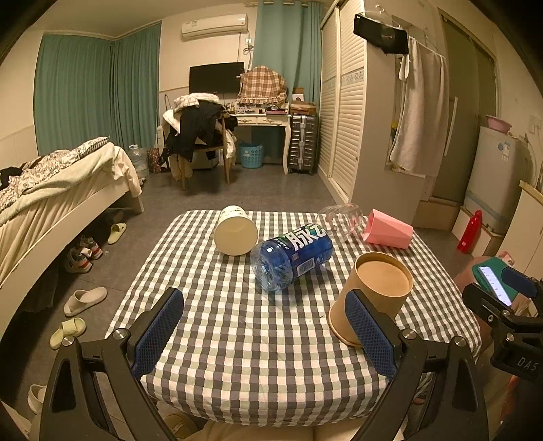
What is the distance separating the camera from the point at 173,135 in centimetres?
155.9

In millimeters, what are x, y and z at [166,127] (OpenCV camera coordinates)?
(-922, -993, 1649)

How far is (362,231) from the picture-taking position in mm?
426

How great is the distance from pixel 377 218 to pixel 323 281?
0.171 m

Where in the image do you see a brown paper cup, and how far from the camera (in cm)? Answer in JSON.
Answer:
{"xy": [373, 291], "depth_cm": 17.4}

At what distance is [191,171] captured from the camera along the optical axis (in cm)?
199.9

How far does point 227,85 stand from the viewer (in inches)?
86.10

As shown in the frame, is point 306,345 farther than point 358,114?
No

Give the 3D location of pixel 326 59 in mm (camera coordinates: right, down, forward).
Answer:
(729, -2003, 1725)

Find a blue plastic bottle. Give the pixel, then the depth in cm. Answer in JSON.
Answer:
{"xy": [291, 255], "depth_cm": 26.0}

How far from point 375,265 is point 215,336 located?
205mm

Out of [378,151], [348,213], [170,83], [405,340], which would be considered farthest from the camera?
[170,83]

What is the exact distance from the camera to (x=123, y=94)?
2259 mm

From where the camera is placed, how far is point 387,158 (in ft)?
3.787

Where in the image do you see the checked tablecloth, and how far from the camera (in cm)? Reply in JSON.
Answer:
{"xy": [255, 332], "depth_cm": 22.7}

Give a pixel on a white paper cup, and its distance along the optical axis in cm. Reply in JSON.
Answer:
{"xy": [235, 231], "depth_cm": 33.2}

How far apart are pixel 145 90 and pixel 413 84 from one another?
3384 mm

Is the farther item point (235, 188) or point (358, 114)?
point (235, 188)

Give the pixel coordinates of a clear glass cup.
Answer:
(341,218)

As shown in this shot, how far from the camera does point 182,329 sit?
0.737 feet

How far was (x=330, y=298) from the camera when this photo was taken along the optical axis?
10.93 inches

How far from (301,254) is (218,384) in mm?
187

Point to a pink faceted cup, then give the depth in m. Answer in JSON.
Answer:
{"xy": [387, 231], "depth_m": 0.356}
